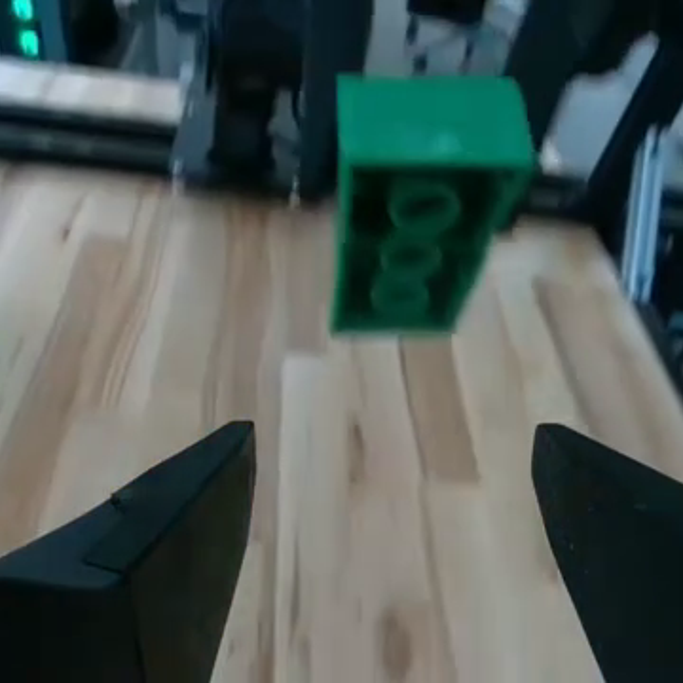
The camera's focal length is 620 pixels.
Q: Am I right that the block @ (425, 198) is wider than 0.02 m?
1: No
2: Yes
A: 2
Q: From where this photo was taken, how far away is the block @ (425, 198)?
1: 0.218 m
2: 0.065 m
3: 0.119 m
4: 0.035 m
A: 3
